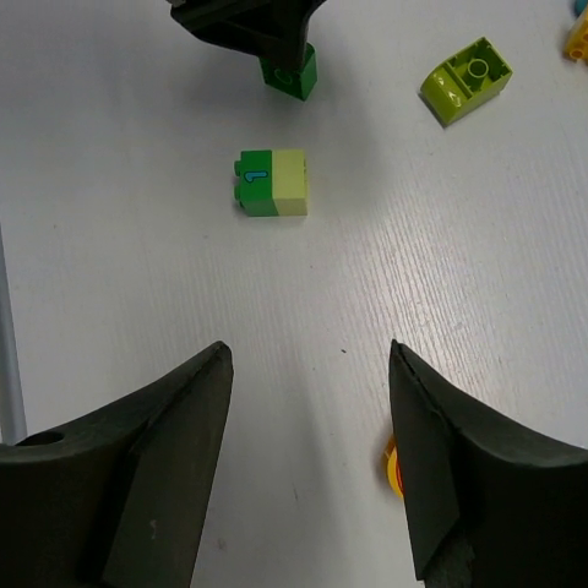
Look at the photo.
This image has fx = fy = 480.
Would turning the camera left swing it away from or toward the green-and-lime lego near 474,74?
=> away from
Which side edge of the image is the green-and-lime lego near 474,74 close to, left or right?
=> right
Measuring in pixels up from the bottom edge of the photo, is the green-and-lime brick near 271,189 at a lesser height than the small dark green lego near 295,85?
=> yes
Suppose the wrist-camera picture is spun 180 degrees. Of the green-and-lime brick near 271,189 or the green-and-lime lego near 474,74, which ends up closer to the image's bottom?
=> the green-and-lime lego
